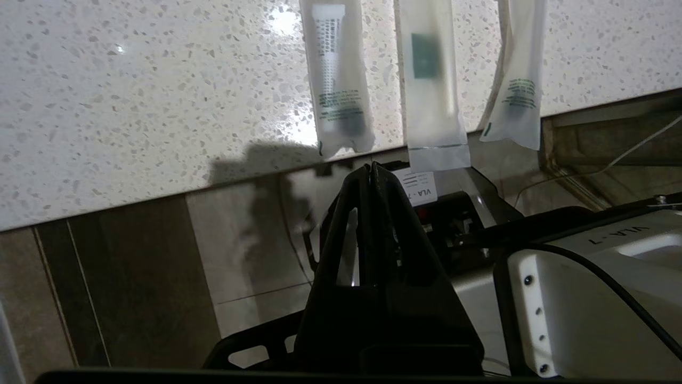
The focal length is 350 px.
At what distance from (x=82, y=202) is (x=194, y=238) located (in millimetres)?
1166

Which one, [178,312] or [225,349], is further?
[178,312]

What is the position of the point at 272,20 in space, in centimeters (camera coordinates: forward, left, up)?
(21.6, 4.4, 11.2)

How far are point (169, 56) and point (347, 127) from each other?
0.118 metres

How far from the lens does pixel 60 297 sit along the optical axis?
1.631 ft

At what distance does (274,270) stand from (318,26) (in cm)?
125.0

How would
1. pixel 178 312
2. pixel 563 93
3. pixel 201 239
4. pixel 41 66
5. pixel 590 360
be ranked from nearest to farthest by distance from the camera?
1. pixel 41 66
2. pixel 563 93
3. pixel 590 360
4. pixel 178 312
5. pixel 201 239

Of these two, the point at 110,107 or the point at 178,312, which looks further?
the point at 178,312

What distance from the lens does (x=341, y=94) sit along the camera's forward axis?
0.209 metres

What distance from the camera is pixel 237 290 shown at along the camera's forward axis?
4.474 feet

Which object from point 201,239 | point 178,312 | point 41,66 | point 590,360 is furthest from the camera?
point 201,239

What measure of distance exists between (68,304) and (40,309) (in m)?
0.033

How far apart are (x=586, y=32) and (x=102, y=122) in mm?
334

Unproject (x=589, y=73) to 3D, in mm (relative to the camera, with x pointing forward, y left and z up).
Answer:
(252, -182, 92)

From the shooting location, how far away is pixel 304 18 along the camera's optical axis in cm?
21.2

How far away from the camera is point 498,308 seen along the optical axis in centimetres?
34.3

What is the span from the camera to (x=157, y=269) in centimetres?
88.1

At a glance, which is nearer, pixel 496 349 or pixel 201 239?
pixel 496 349

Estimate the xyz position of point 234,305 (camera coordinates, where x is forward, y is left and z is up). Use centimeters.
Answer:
(137.2, 42.8, -42.7)

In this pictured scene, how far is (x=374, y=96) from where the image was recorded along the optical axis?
9.06 inches

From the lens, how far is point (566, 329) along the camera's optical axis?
0.329 meters

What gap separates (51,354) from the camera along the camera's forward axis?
0.493 meters

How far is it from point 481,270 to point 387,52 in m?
0.233
